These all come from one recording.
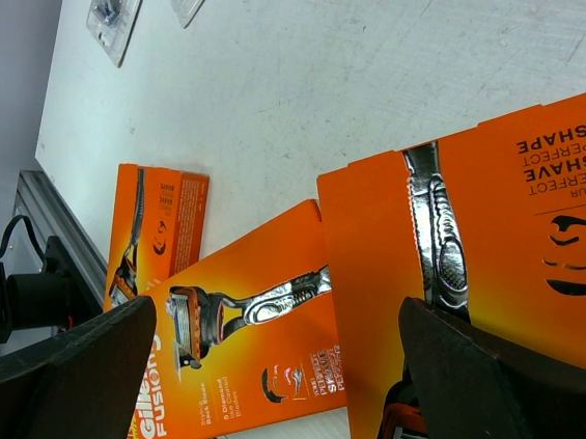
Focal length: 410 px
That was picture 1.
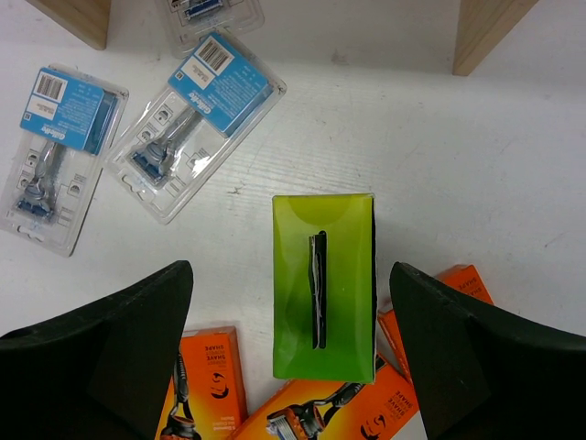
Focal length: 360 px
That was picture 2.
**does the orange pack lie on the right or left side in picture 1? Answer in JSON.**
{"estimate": "right"}

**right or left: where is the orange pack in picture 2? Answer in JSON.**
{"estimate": "left"}

